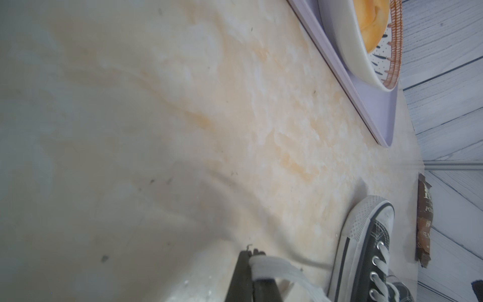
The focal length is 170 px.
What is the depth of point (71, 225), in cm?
6.5
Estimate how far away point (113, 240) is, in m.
0.07
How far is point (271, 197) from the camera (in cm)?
13.4
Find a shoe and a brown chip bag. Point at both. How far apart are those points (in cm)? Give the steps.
Shoe: at (361, 271), depth ≈ 18.4 cm
Brown chip bag: at (425, 203), depth ≈ 55.9 cm
Gap in the image plane ≈ 46.7 cm
Depth gap = 55.9 − 18.4 = 37.5 cm
Straight-line distance = √(gap in the image plane² + depth gap²) = √(46.7² + 37.5²) = 59.9 cm
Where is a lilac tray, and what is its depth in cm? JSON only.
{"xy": [374, 103], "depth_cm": 28.2}
